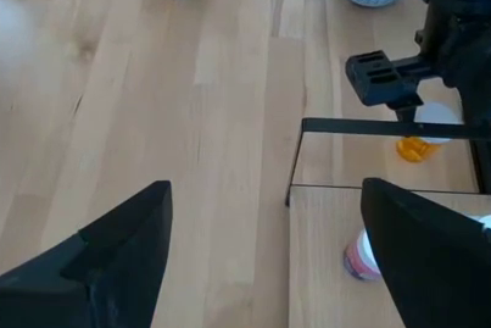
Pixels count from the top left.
(1) How far do I shift left or right to line up with the orange bottle?
Options: 196 mm right | 196 mm left
Solution: 196 mm right
(2) Camera distance of the orange bottle?
Options: 794 mm | 442 mm
Solution: 442 mm
